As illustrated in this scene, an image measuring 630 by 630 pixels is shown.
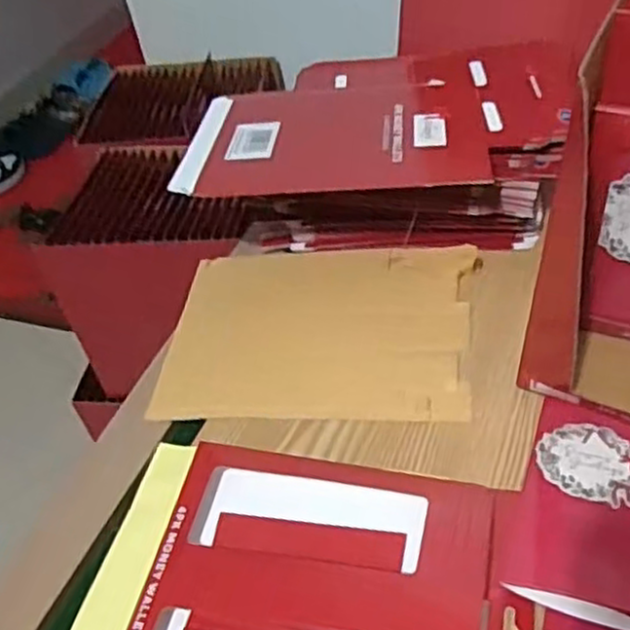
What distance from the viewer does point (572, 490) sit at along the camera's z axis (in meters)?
0.421

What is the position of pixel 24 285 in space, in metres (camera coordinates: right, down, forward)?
(-0.607, -0.051, 1.602)

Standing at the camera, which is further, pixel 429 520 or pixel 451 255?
pixel 451 255

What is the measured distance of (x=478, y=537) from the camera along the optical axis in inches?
16.71

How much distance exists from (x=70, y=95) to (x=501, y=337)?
1.588m

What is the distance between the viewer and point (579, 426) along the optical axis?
462mm

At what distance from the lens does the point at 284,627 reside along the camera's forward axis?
414mm

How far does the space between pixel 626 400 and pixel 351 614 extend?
0.243 meters

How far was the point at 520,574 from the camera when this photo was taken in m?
0.408

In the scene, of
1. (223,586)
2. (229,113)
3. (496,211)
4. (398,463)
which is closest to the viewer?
(223,586)

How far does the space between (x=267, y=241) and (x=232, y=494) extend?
257mm

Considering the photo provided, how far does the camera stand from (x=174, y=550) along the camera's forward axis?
0.441 metres

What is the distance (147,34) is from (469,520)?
813 millimetres

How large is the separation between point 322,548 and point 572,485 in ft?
0.521

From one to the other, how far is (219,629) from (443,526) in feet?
0.478

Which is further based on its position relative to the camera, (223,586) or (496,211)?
(496,211)

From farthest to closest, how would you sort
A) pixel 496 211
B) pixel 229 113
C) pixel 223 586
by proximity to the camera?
pixel 229 113 > pixel 496 211 > pixel 223 586

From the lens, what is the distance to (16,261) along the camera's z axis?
5.203 feet

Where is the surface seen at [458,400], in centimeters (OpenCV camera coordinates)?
(10.5, 6.5, 51.5)

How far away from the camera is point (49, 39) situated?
5.811ft

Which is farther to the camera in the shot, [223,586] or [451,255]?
[451,255]

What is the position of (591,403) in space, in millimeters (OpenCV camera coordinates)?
(189, 62, 474)

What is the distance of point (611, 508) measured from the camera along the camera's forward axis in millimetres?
412
